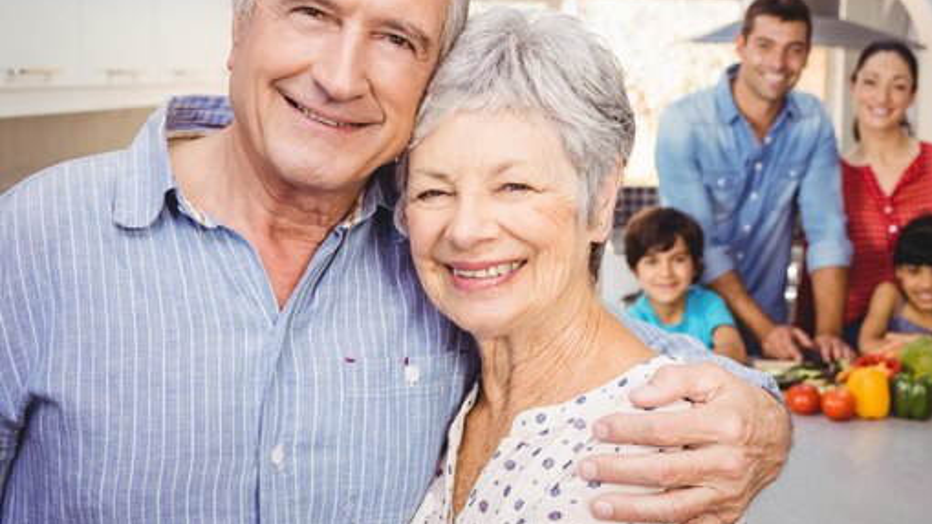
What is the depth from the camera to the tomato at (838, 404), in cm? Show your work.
Opposite edges: (821, 404), (856, 404)
Real size across the line of sight ≈ 6.7 cm
Size in the image = 856 − 821 = 35 px
Focal length ≈ 1110 px
Depth = focal length × real size / size in the image = 1110 × 6.7 / 35 = 212.5 cm
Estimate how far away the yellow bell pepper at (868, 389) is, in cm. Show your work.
Opposite edges: (869, 365), (868, 420)
Real size across the line of sight ≈ 10.5 cm
Size in the image = √((869 − 868)² + (420 − 365)²) = 55 px
Depth = focal length × real size / size in the image = 1110 × 10.5 / 55 = 211.9 cm
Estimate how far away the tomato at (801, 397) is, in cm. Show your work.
Opposite edges: (785, 398), (821, 398)
Real size across the line of sight ≈ 7.1 cm
Size in the image = 821 − 785 = 36 px
Depth = focal length × real size / size in the image = 1110 × 7.1 / 36 = 218.9 cm
